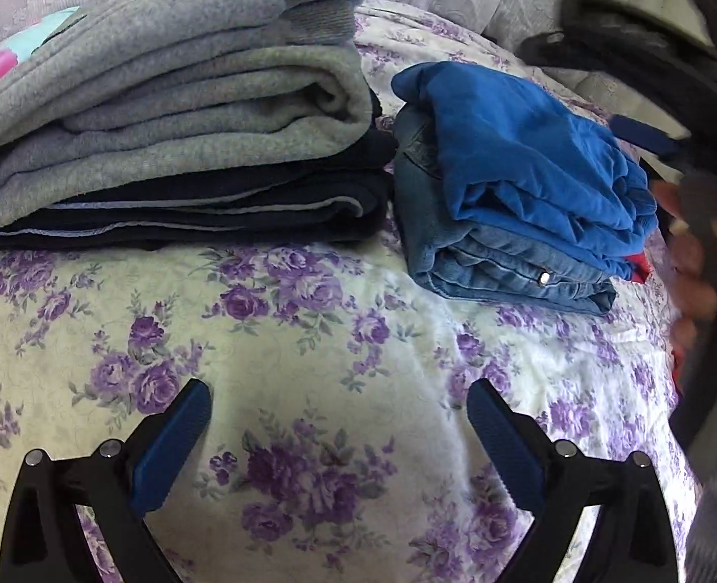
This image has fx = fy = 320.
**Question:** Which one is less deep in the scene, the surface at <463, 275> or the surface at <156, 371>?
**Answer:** The surface at <156, 371>

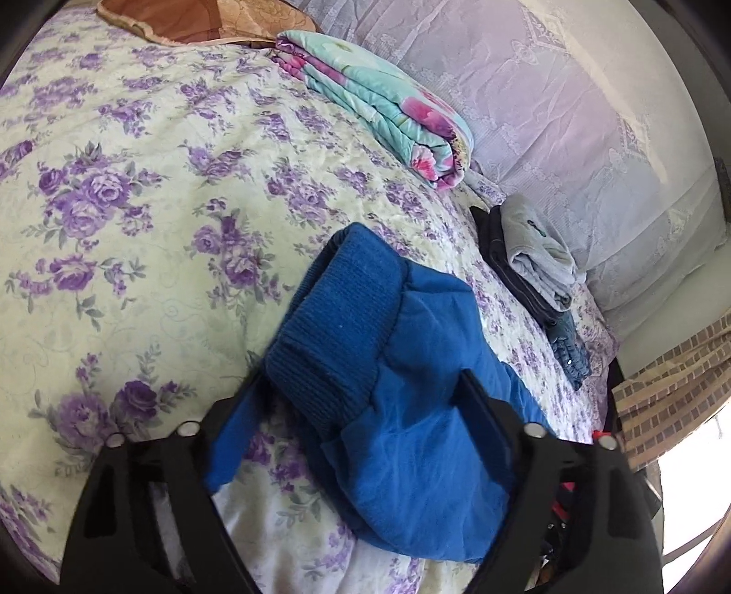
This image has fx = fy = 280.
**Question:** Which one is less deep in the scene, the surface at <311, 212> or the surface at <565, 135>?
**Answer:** The surface at <311, 212>

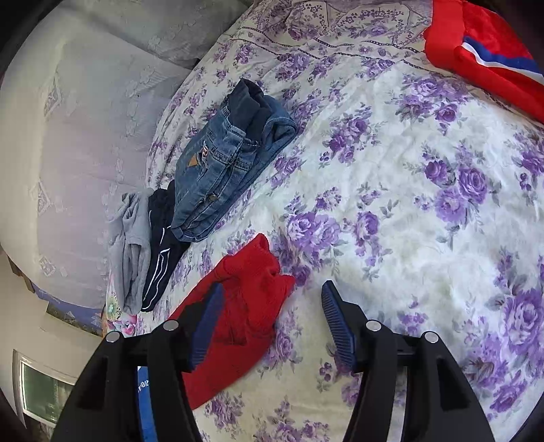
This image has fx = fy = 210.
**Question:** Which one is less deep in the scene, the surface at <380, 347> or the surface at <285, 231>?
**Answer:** The surface at <380, 347>

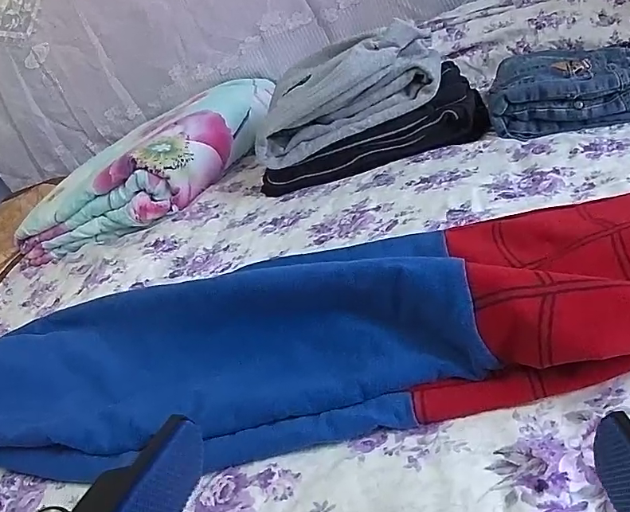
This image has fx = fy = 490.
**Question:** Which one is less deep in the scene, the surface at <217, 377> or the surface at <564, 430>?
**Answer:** The surface at <564, 430>

